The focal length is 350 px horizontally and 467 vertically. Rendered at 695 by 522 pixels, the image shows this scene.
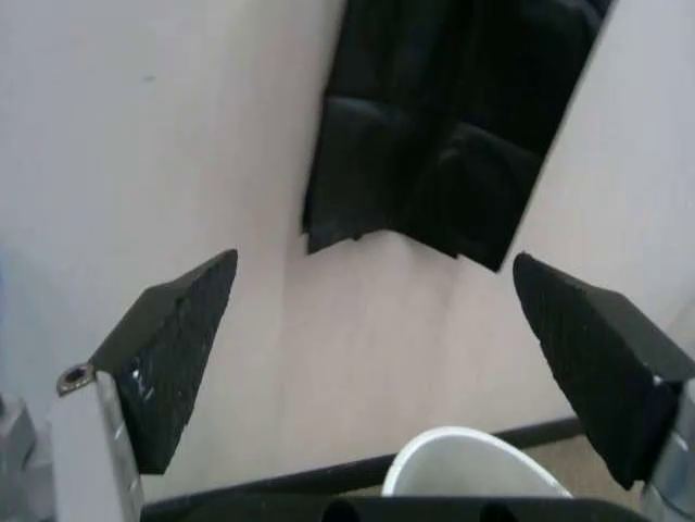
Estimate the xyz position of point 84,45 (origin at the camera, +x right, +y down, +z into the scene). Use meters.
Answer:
(-0.217, -0.136, 0.286)

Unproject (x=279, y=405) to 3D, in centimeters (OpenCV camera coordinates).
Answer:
(-9.9, 15.6, 51.9)

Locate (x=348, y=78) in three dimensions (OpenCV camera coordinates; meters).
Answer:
(0.001, -0.120, 0.303)

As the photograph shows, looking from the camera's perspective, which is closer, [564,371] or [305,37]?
[564,371]

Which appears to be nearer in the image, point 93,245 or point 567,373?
point 567,373

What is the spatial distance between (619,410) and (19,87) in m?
0.410

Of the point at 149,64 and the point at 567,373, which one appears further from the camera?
the point at 149,64

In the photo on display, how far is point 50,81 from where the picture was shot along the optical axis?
0.288 metres

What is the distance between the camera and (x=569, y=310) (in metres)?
0.096

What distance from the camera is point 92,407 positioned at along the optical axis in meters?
0.065

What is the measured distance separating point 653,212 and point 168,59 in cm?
81.9

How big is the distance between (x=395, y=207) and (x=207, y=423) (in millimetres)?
339

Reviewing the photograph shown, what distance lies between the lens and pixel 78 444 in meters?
0.061

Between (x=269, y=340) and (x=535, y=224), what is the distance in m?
0.436

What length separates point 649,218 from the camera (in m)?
0.662

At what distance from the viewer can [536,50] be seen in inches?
14.14

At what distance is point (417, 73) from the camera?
0.359 metres

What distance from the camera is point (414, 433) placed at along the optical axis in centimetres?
67.0

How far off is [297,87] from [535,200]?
394 mm

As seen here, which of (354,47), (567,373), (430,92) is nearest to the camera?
(567,373)

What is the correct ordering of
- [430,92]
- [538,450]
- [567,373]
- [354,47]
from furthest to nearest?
1. [538,450]
2. [430,92]
3. [354,47]
4. [567,373]

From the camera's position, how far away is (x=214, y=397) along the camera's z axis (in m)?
0.471

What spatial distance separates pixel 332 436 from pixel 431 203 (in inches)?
13.21
